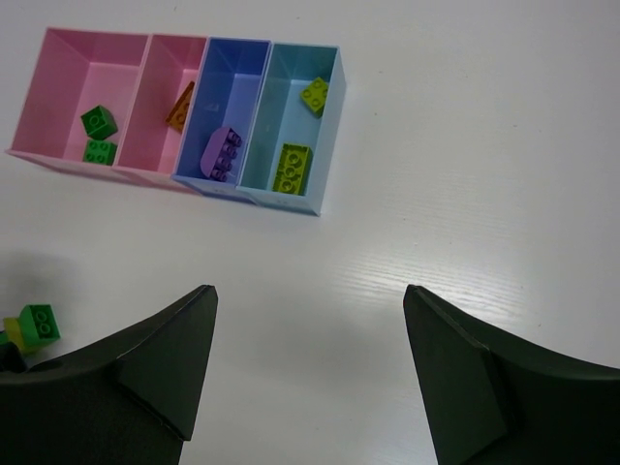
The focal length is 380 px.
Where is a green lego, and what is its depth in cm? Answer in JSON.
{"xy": [98, 120], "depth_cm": 48.5}
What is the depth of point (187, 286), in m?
0.452
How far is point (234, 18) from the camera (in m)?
0.501
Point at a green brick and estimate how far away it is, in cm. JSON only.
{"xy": [100, 152], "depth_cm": 48.1}
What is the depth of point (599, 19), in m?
0.414
